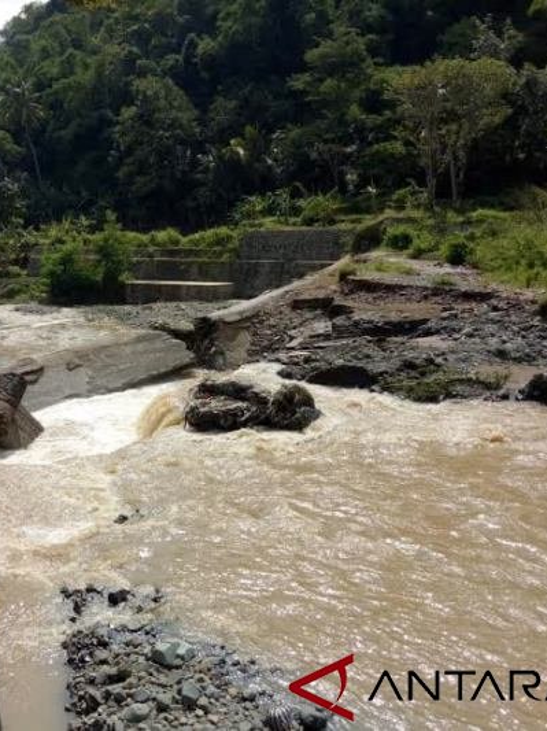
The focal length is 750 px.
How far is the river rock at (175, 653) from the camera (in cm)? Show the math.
Opposite edges: (149, 653), (195, 653)
Real span ≈ 23.9 cm
Span in the image = 195 - 149 = 46 px
Depth = focal length · real span / span in the image = 750 · 23.9 / 46 = 389.7 cm
